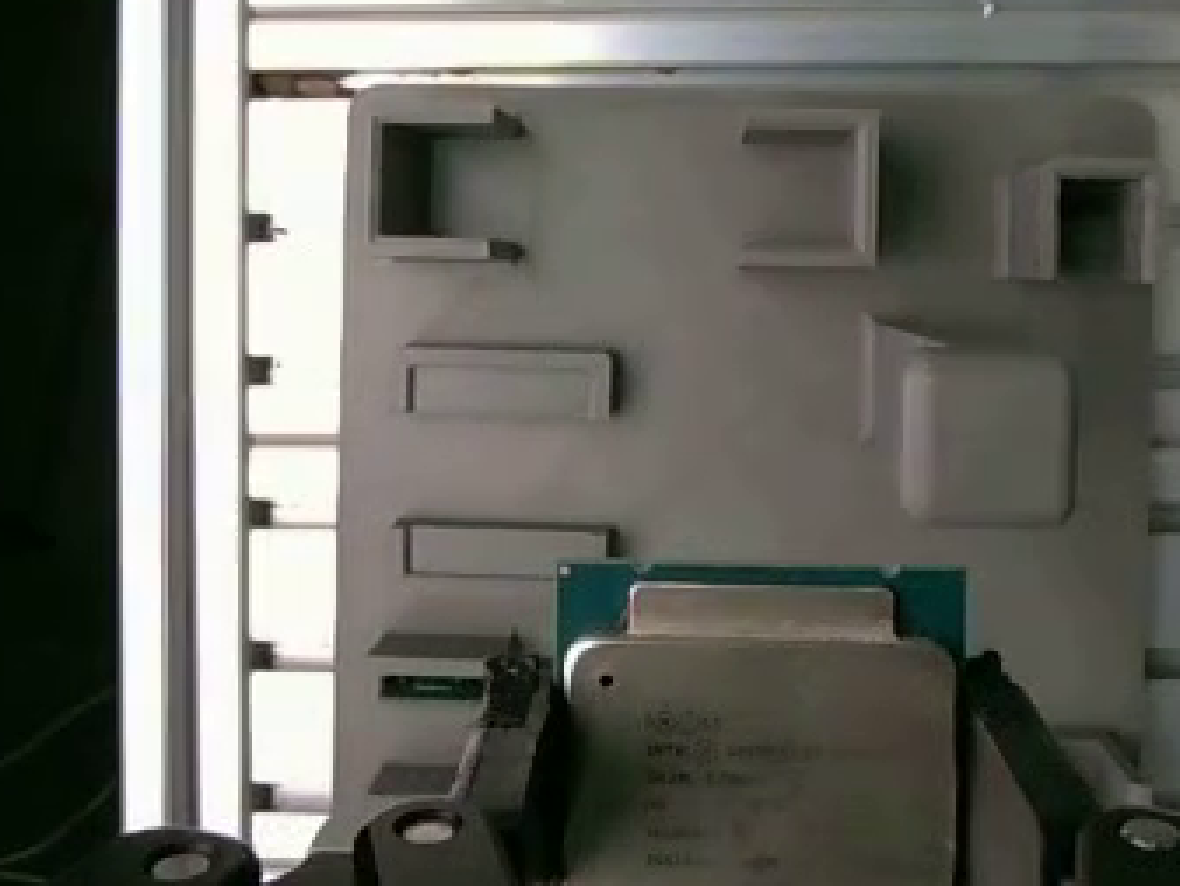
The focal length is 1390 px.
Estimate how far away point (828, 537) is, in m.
0.373
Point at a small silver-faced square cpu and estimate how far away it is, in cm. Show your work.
Location: (765, 737)
Endpoints: (575, 803), (954, 803)
Size in pixels = 954 - 575 = 379 px
Physical size ≈ 4.0 cm
Depth = focal length · physical size / size in pixels = 1390 · 4.0 / 379 = 14.7 cm
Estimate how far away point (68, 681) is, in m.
1.230
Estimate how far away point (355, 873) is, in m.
0.108
